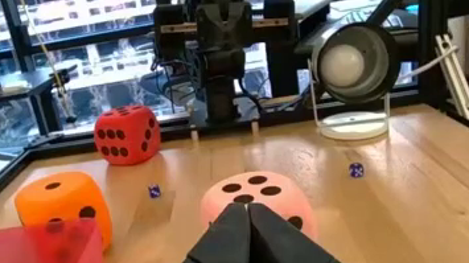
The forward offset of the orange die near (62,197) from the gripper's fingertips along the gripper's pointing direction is 29.8 centimeters.
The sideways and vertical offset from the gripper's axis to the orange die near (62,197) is 15.3 centimeters to the left and 14.3 centimeters down.
